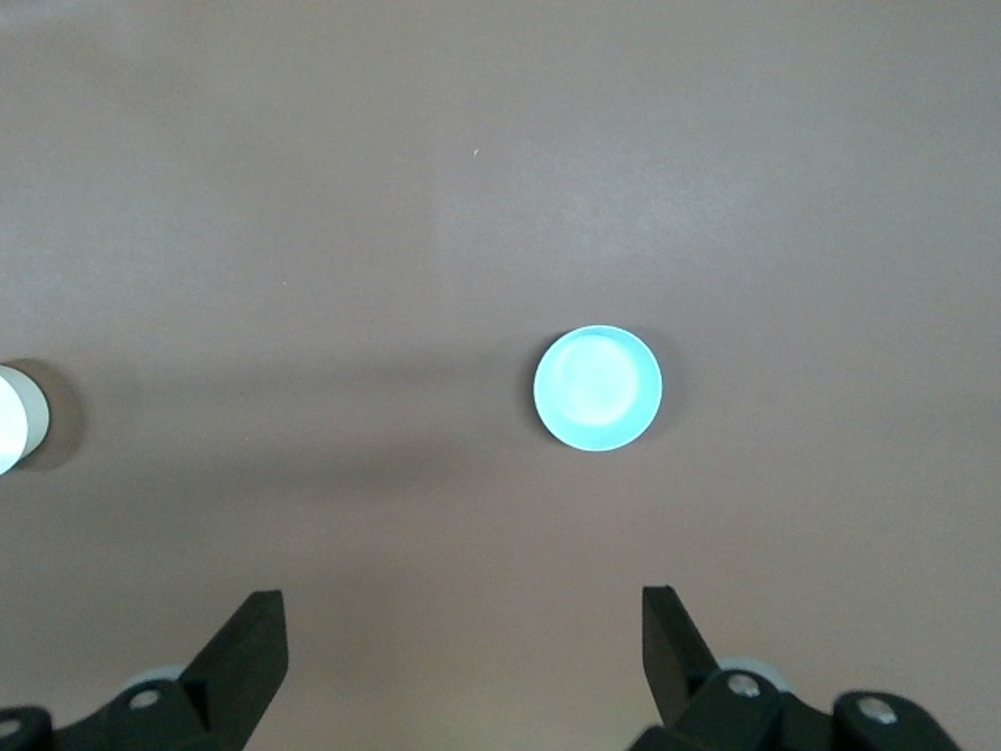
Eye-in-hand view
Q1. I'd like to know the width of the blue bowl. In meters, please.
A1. 0.126 m

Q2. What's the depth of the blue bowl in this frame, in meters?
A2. 0.606 m

